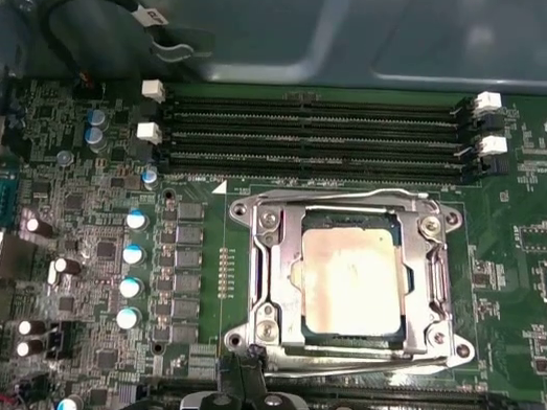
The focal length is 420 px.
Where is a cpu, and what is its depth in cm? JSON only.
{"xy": [350, 280], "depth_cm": 17.0}
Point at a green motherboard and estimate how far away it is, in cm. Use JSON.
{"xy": [91, 270], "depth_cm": 18.2}
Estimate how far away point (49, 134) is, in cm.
19.7
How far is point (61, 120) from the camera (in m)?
0.199
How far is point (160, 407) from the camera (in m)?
0.108
